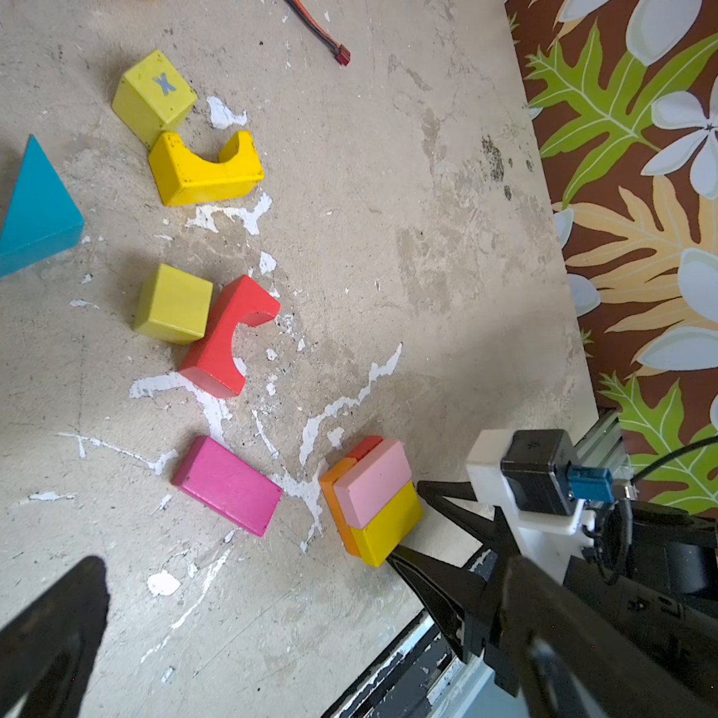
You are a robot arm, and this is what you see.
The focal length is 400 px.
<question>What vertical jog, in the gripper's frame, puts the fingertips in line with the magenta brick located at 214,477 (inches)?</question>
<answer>2.7 down</answer>
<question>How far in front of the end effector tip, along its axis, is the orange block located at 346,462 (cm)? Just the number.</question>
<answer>16.6</answer>
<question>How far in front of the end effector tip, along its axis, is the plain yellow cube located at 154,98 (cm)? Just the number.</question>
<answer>18.7</answer>
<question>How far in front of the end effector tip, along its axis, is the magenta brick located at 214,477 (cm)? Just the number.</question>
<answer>11.0</answer>
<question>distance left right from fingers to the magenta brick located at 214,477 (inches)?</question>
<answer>1.9 left</answer>
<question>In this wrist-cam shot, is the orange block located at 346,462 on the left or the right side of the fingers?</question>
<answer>right</answer>
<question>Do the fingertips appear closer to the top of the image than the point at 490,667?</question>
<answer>yes</answer>
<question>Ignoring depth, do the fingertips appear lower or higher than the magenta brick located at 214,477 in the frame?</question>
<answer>lower</answer>
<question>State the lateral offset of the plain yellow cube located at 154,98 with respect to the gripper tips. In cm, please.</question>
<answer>7.7 left</answer>
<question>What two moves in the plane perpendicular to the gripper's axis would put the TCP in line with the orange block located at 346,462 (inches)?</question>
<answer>1.3 right, 4.2 down</answer>
